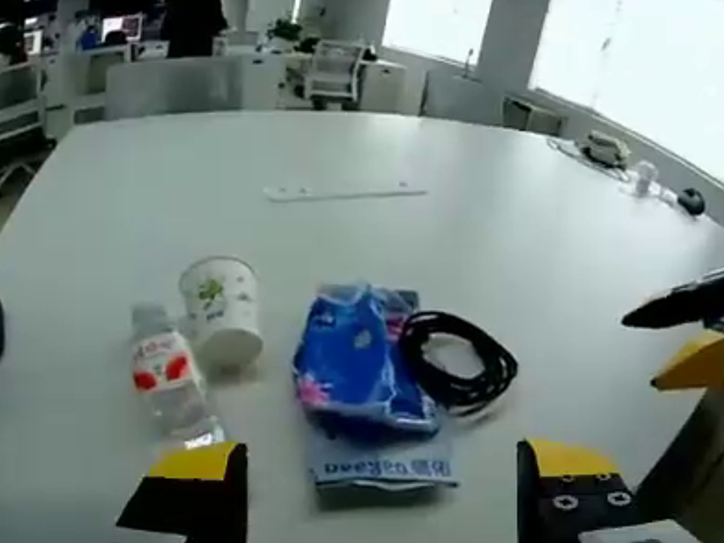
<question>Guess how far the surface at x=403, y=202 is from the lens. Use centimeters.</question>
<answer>Around 64.3 centimeters</answer>
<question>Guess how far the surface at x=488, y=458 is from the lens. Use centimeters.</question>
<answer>Around 27.0 centimeters</answer>
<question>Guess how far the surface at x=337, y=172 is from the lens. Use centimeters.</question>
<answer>Around 70.7 centimeters</answer>
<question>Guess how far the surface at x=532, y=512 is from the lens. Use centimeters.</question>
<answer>Around 6.5 centimeters</answer>
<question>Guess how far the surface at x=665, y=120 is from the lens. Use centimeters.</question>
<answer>Around 180.5 centimeters</answer>
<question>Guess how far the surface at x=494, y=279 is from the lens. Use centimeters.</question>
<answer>Around 48.7 centimeters</answer>
